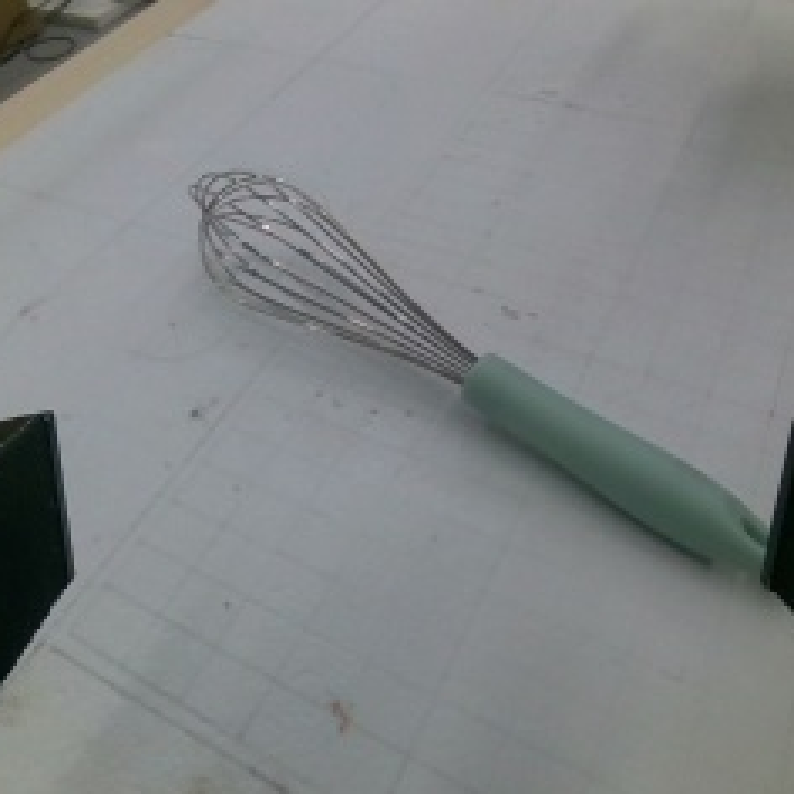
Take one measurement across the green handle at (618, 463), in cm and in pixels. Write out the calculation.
Physical size ≈ 2.2 cm
Endpoints: (601, 493), (634, 438)
Apparent size = √((634 - 601)² + (493 - 438)²) = 64 px
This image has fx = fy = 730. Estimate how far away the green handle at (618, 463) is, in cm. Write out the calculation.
Distance = focal length · physical size / apparent size = 730 · 2.2 / 64 = 25.1 cm
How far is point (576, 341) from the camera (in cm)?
31.7
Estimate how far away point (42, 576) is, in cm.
8.6
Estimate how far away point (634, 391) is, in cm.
29.6
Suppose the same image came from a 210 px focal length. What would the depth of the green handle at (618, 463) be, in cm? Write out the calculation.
Distance = focal length · physical size / apparent size = 210 · 2.2 / 64 = 7.2 cm
